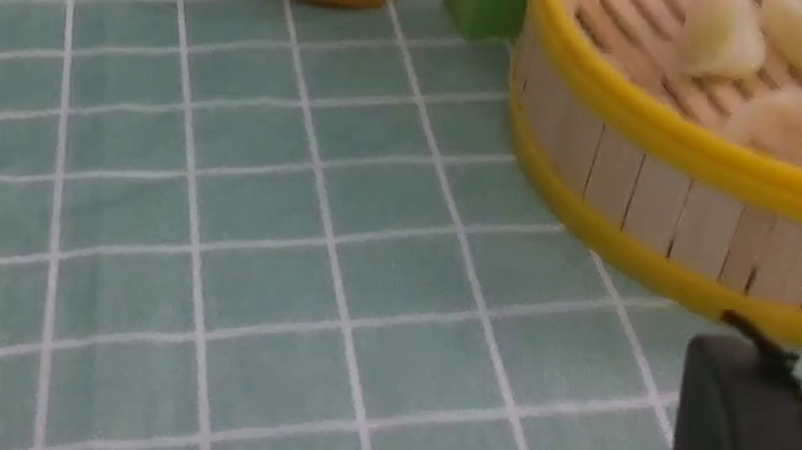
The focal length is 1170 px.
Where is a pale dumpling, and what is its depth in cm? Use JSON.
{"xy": [725, 48], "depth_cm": 46.3}
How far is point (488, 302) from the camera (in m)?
0.41
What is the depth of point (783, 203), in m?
0.38
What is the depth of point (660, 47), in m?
0.48
